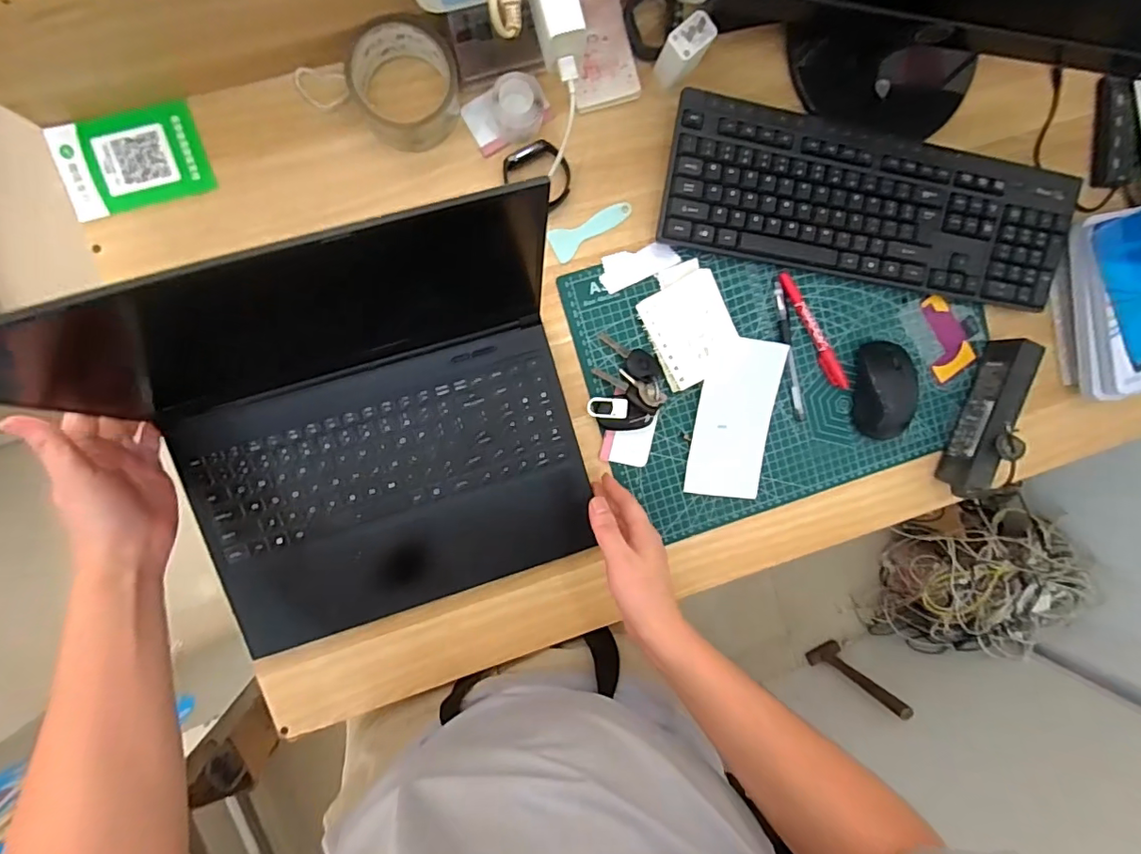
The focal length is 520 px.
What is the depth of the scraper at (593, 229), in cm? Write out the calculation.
Edges: (548, 245), (631, 212)
Real span across the view ≈ 9.0 cm
Span in the image = √((631 − 548)² + (245 − 212)²) = 89 px
Depth = focal length × real span ÷ span in the image = 520 × 9.0 ÷ 89 = 52.6 cm
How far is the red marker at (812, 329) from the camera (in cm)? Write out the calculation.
Edges: (781, 271), (843, 390)
Real span across the view ≈ 14.2 cm
Span in the image = √((843 − 781)² + (390 − 271)²) = 134 px
Depth = focal length × real span ÷ span in the image = 520 × 14.2 ÷ 134 = 55.1 cm
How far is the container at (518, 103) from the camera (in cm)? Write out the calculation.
Edges: (518, 71), (518, 143)
Real span across the view ≈ 6.7 cm
Span in the image = 143 − 71 = 72 px
Depth = focal length × real span ÷ span in the image = 520 × 6.7 ÷ 72 = 48.4 cm
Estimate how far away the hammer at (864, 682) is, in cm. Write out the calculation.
Edges: (808, 650), (914, 713)
Real span across the view ≈ 31.0 cm
Span in the image = √((914 − 808)² + (713 − 650)²) = 123 px
Depth = focal length × real span ÷ span in the image = 520 × 31.0 ÷ 123 = 131.1 cm
